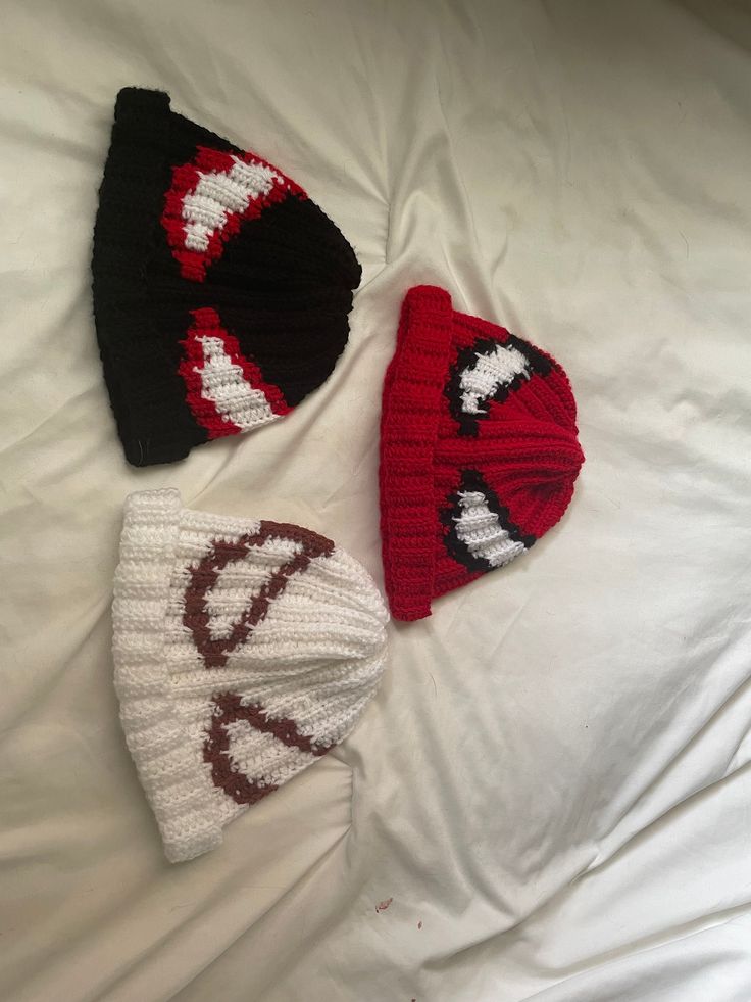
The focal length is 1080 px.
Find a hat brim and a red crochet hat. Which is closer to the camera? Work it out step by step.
Hat brim: at (129, 287), depth ≈ 65.8 cm
Red crochet hat: at (466, 450), depth ≈ 72.7 cm
Depths: 65.8 < 72.7
Closer to the camera: hat brim
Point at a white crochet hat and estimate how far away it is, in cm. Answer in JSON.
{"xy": [235, 659], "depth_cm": 68.8}
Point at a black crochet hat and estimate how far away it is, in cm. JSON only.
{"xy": [208, 284], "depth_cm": 68.6}
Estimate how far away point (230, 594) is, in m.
0.69
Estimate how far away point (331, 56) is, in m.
0.70
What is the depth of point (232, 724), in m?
0.70
